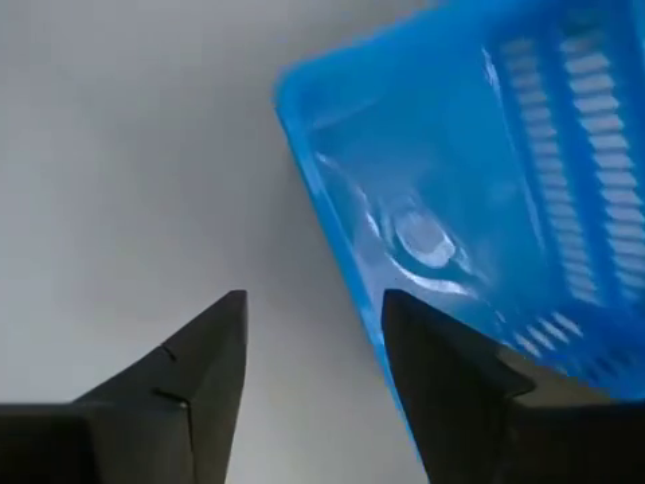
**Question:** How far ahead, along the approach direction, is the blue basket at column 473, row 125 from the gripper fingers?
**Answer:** roughly 3.7 inches

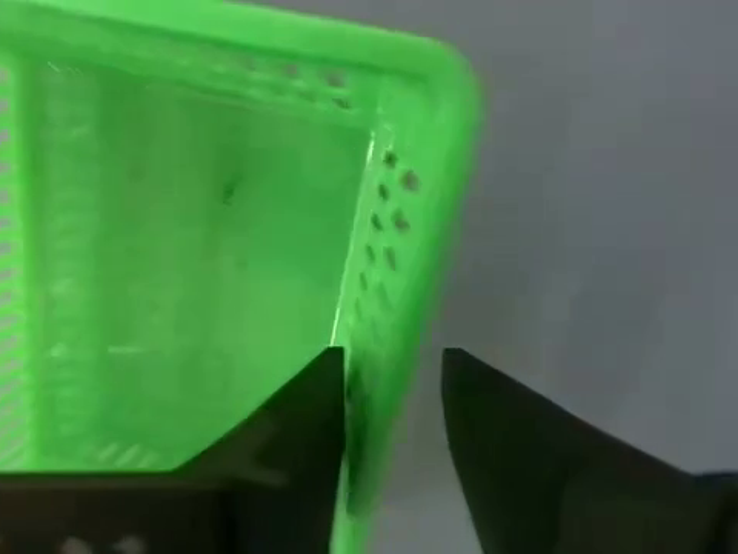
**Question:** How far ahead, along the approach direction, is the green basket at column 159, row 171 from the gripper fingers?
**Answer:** roughly 1.3 inches

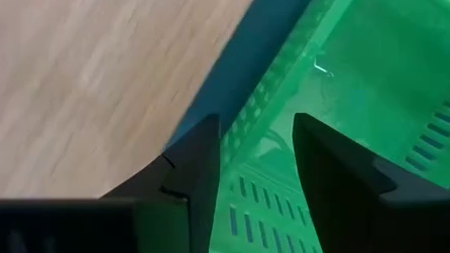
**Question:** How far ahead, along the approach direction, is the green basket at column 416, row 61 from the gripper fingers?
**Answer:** roughly 2.4 inches

